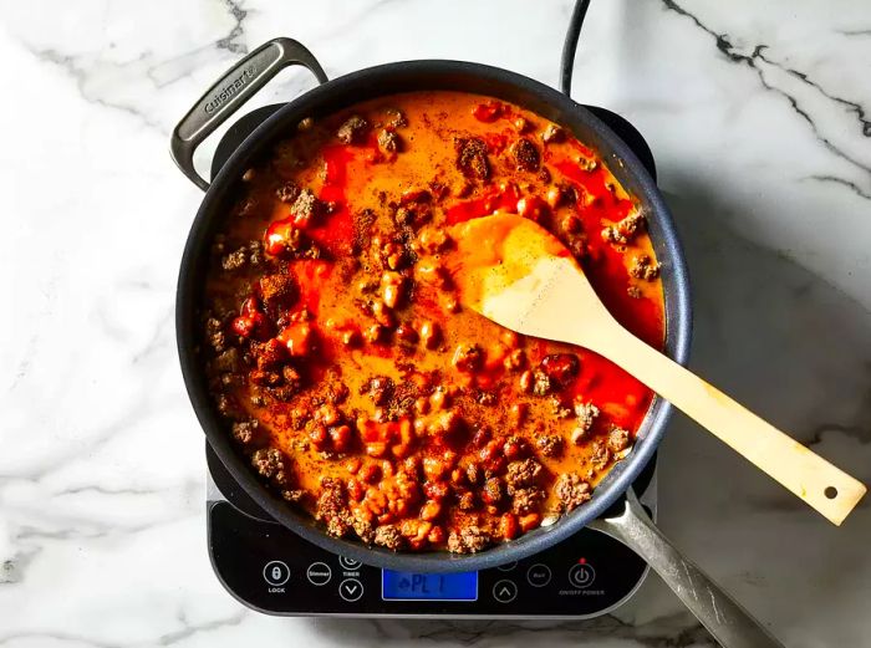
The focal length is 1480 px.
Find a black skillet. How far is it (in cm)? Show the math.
Position in the image: (519, 92)
Opposite edges: (230, 72), (748, 644)
Size in the image = √((748 - 230)² + (644 - 72)²) = 772 px
Physical size ≈ 48.1 cm
Depth = focal length × physical size / size in the image = 1480 × 48.1 / 772 = 92.2 cm
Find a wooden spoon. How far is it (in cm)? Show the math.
Position in the image: (575, 315)
Opposite edges: (452, 233), (855, 505)
Size in the image = √((855 - 452)² + (505 - 233)²) = 486 px
Physical size ≈ 30.3 cm
Depth = focal length × physical size / size in the image = 1480 × 30.3 / 486 = 92.3 cm
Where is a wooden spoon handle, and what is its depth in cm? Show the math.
Position in the image: (733, 424)
Opposite edges: (599, 332), (852, 506)
Size in the image = √((852 - 599)² + (506 - 332)²) = 307 px
Physical size ≈ 18.3 cm
Depth = focal length × physical size / size in the image = 1480 × 18.3 / 307 = 88.2 cm
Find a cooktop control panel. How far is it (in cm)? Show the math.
Position in the image: (408, 595)
Opposite edges: (210, 516), (643, 565)
Size in the image = √((643 - 210)² + (565 - 516)²) = 436 px
Physical size ≈ 29.0 cm
Depth = focal length × physical size / size in the image = 1480 × 29.0 / 436 = 98.4 cm
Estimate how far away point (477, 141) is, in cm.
96.1
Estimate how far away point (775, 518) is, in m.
1.035
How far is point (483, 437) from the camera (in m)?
0.951
